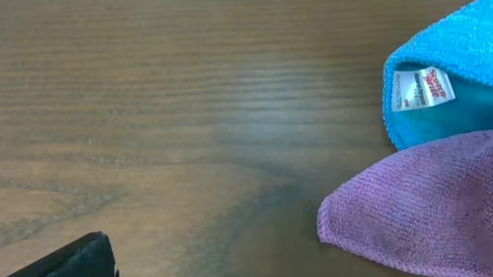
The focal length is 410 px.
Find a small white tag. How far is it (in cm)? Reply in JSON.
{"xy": [423, 87], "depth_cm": 20.6}
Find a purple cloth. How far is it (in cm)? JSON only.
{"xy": [430, 214], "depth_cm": 16.2}
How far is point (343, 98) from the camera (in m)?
0.213
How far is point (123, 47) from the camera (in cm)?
22.3
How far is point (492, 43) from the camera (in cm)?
20.0
